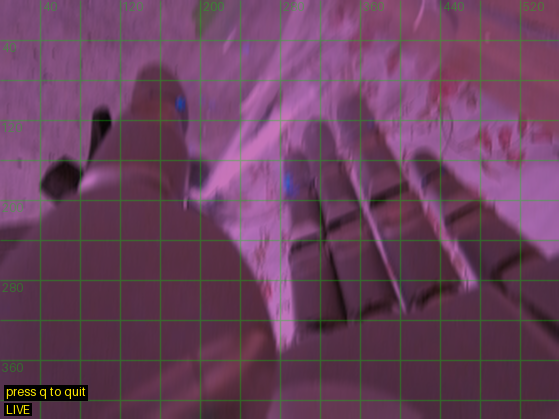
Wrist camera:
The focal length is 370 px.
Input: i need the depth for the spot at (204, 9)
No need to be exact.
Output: 19 cm
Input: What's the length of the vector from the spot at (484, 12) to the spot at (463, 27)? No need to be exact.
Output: 7 cm
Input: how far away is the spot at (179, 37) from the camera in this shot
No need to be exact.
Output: 78 cm
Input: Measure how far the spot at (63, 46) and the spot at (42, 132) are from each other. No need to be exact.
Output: 17 cm
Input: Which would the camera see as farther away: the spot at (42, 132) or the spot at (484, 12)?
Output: the spot at (42, 132)
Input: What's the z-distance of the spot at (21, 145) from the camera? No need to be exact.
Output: 77 cm
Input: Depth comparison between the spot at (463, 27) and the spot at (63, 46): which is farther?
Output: the spot at (63, 46)
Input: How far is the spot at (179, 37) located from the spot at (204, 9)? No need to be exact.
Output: 66 cm
